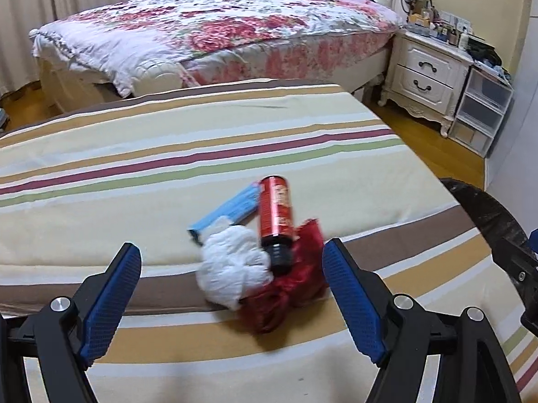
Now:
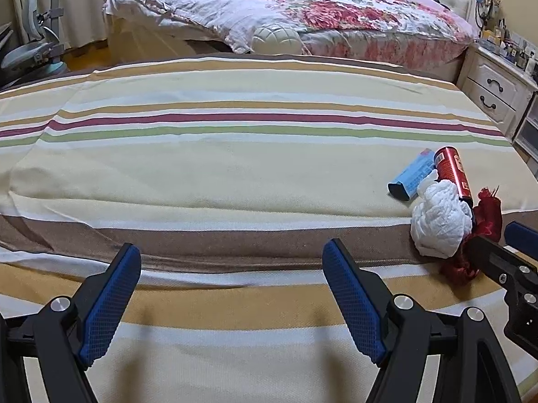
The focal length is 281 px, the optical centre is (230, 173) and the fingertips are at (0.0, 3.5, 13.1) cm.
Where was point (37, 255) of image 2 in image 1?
out of view
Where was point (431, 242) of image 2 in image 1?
[210, 296]
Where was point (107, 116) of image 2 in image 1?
out of view
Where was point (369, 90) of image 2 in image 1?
[217, 119]
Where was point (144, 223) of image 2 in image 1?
[3, 279]
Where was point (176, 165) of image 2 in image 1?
[26, 230]
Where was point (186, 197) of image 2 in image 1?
[27, 257]
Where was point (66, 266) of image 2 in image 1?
out of view
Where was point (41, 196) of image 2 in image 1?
out of view
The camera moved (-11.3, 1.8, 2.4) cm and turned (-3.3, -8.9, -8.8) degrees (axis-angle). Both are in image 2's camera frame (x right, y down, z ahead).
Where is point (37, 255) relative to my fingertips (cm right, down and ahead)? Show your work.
Match in image 1: out of view, so can't triangulate
Estimated depth ≈ 13.9 cm
Right of the camera ≈ -12.1 cm
Down from the camera ≈ 5.1 cm
Offset = (right, down, depth) − fingertips = (-12.1, 5.1, 13.9) − (0.0, 3.5, 13.1) = (-12.1, 1.6, 0.8) cm
Would closing now pinch that exact spot? no
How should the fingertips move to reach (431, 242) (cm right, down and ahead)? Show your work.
Match in image 1: (210, 296)
Lens distortion: too large to triangulate
Estimated depth ≈ 12.8 cm
Right of the camera ≈ 11.6 cm
Down from the camera ≈ 4.0 cm
Offset = (right, down, depth) − fingertips = (11.6, 4.0, 12.8) − (0.0, 3.5, 13.1) = (11.6, 0.5, -0.3) cm
Would closing now pinch that exact spot? no
